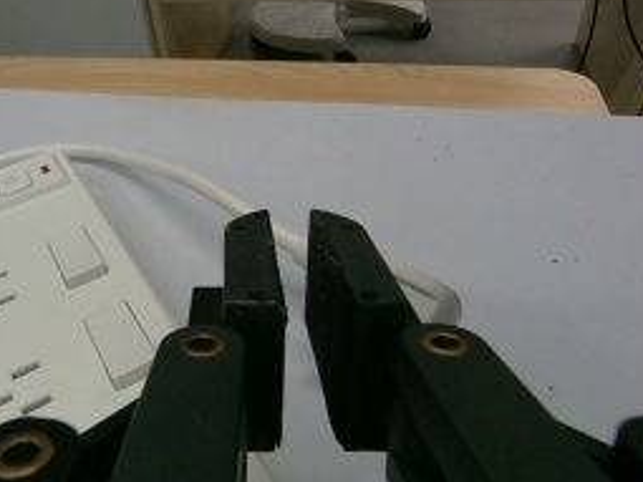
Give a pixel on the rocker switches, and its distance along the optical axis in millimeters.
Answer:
(76,256), 173 millimeters

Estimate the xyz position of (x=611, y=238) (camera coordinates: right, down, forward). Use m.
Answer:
(0.106, -0.001, 0.220)

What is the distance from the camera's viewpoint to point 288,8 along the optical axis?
1740 millimetres

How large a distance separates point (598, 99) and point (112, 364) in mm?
312

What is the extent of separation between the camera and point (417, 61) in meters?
1.612

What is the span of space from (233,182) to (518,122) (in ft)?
0.466

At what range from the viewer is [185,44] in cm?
145.3

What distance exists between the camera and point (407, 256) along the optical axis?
212 millimetres

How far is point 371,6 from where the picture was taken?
1740 millimetres

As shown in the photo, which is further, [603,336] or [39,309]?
[603,336]

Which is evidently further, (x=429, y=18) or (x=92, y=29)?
(x=429, y=18)

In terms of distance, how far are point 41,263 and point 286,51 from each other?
5.289ft

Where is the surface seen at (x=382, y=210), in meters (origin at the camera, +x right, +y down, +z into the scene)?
(0.024, -0.013, 0.232)

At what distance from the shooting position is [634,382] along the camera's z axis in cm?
17.4

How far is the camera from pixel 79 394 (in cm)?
13.7

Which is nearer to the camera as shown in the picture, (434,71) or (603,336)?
(603,336)

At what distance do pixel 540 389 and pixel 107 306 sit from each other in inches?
5.12

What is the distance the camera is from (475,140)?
27.0cm

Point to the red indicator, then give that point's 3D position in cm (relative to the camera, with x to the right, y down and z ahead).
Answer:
[46,170], at (-11.2, -2.9, 21.0)
